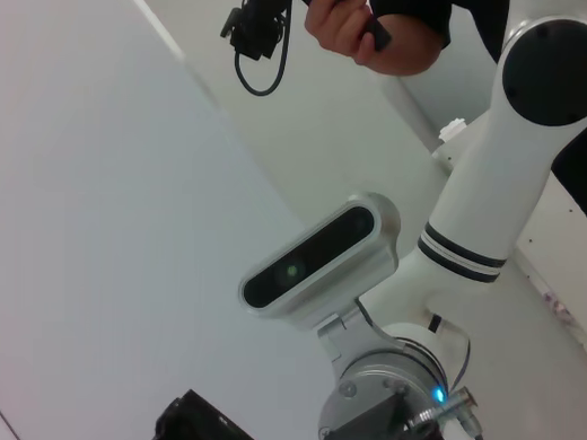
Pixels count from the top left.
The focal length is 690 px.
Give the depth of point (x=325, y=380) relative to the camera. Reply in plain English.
The z-distance from the camera to point (x=325, y=380) is 72 centimetres.
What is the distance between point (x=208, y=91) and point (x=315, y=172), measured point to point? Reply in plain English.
Measured point to point, point (x=208, y=91) and point (x=315, y=172) are 115 centimetres apart.
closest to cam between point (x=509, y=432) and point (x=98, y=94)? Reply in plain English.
In the depth comparison of point (x=509, y=432) and point (x=98, y=94), the closer one is point (x=98, y=94).
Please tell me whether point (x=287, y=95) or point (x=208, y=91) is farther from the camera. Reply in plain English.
Comparing how far point (x=287, y=95) and point (x=208, y=91) are from the camera, the farther is point (x=287, y=95).
